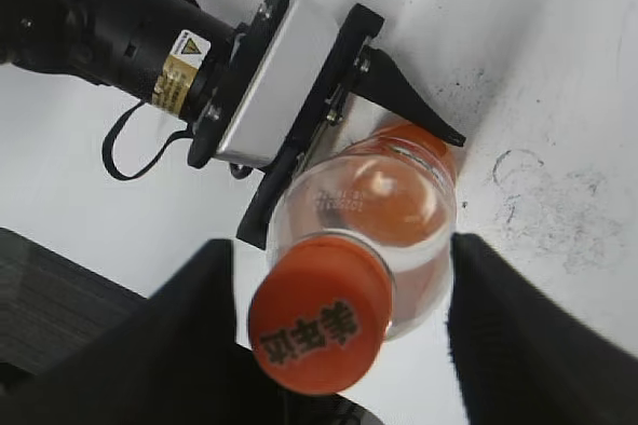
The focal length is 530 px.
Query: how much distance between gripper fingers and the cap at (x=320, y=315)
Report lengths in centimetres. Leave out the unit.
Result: 1.9
